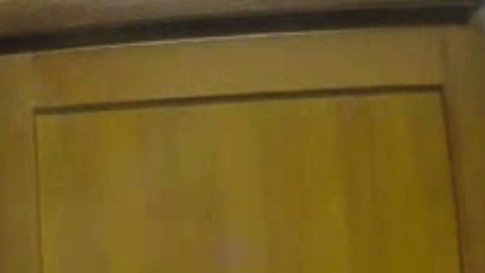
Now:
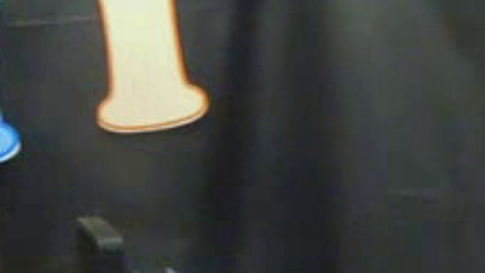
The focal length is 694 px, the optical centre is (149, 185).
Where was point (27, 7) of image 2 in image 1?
hidden
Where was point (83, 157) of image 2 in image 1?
out of view
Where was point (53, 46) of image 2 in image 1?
hidden
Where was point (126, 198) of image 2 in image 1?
out of view
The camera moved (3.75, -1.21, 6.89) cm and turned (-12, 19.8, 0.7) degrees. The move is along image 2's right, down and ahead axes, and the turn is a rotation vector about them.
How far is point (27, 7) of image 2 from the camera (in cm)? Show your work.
In image 1: hidden, so can't triangulate
Depth ≈ 108.0 cm
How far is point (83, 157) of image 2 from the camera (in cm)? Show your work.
In image 1: out of view, so can't triangulate
Depth ≈ 110.8 cm
